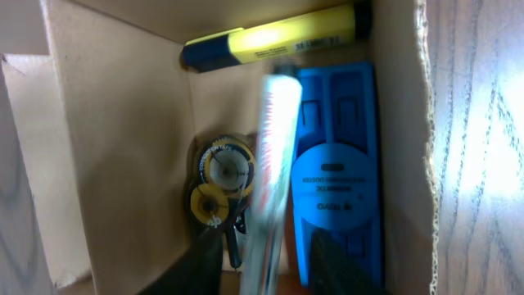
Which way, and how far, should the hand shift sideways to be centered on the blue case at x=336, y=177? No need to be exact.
0.04 m to the right
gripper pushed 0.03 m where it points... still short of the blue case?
yes
